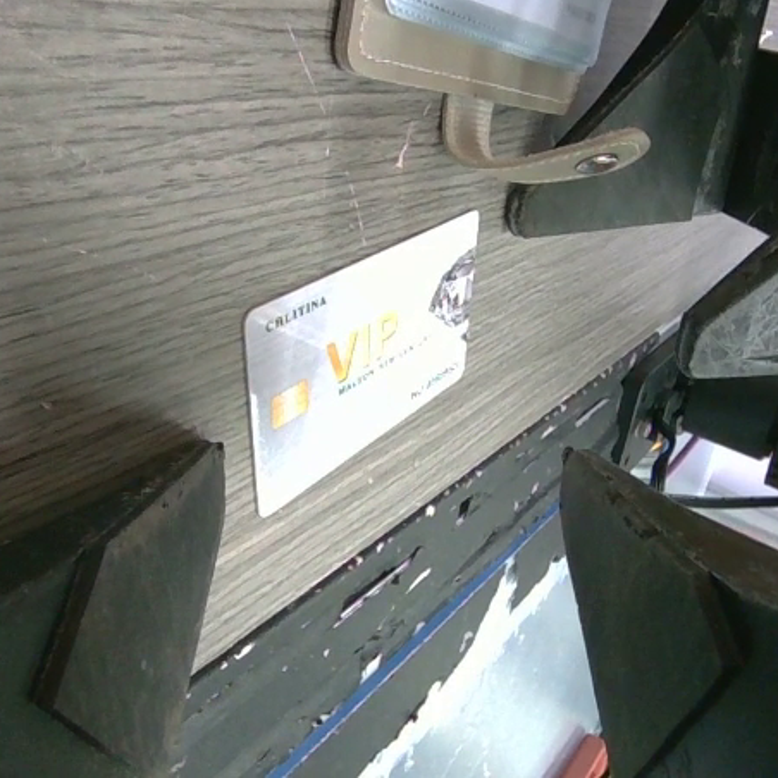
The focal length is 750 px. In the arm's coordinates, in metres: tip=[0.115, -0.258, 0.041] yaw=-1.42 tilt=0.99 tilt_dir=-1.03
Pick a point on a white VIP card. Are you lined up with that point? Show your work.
White VIP card: pixel (357, 339)
Where the gripper would land if it went straight down: (281, 410)
Offset right in the image ≈ 0.026 m
Offset up in the image ≈ 0.007 m
Image right, in the arm's axes = (cos(yaw), sin(yaw)) = (cos(-1.42), sin(-1.42)) = (0.150, -0.989)
Image up, in the arm's axes = (-sin(yaw), cos(yaw)) = (0.989, 0.150)
Move = offset right * image right + offset up * image up = 0.026 * (0.150, -0.989) + 0.007 * (0.989, 0.150) = (0.011, -0.025) m
Goal = tip + move = (0.115, -0.258) + (0.011, -0.025) = (0.126, -0.283) m
Distance to move = sqrt(0.011^2 + (-0.025)^2) = 0.027 m
Lined up (within 0.02 m)? 0.027 >= 0.02, so no
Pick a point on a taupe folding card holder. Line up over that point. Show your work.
Taupe folding card holder: pixel (393, 50)
Where the gripper would land if it went straight down: (281, 410)
Offset right in the image ≈ 0.032 m
Offset up in the image ≈ 0.071 m
Image right, in the arm's axes = (cos(yaw), sin(yaw)) = (cos(-1.42), sin(-1.42)) = (0.150, -0.989)
Image up, in the arm's axes = (-sin(yaw), cos(yaw)) = (0.989, 0.150)
Move = offset right * image right + offset up * image up = 0.032 * (0.150, -0.989) + 0.071 * (0.989, 0.150) = (0.075, -0.021) m
Goal = tip + move = (0.115, -0.258) + (0.075, -0.021) = (0.190, -0.279) m
Distance to move = sqrt(0.075^2 + (-0.021)^2) = 0.078 m
Lined up before moving (within 0.02 m)? 0.078 >= 0.02, so no
